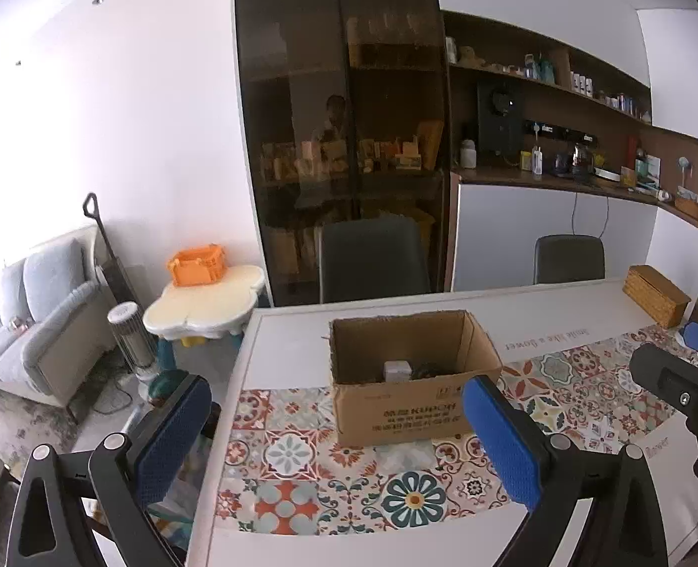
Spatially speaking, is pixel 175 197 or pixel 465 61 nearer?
pixel 465 61

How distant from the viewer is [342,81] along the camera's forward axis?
3.432 ft

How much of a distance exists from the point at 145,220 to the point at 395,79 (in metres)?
1.584

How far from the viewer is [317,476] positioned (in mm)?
394

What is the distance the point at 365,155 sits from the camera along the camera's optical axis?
132.4cm

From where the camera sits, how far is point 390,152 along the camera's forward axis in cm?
133.4

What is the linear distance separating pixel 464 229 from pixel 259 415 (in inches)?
42.21

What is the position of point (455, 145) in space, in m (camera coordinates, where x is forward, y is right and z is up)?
(1.369, 0.540, 0.691)

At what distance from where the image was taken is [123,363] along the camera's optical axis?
1.614 metres

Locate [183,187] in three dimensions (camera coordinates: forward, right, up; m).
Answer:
(1.494, -0.929, 0.547)

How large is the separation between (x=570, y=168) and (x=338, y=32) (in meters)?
1.359

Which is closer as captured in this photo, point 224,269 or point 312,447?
point 312,447

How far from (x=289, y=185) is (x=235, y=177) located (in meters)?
0.446

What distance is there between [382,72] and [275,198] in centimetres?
73.2

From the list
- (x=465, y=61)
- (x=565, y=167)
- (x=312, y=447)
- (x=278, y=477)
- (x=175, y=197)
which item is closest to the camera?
(x=278, y=477)

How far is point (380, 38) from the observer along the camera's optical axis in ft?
3.164

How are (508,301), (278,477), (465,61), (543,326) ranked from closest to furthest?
(278,477) < (543,326) < (508,301) < (465,61)

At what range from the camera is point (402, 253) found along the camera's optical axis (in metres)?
1.105

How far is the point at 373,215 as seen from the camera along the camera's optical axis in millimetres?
1421

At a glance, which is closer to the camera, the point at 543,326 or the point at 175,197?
the point at 543,326

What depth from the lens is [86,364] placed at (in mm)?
1324

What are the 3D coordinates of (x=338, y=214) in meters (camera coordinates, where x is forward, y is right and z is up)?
(1.384, -0.048, 0.315)

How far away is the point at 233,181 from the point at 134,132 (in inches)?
28.99
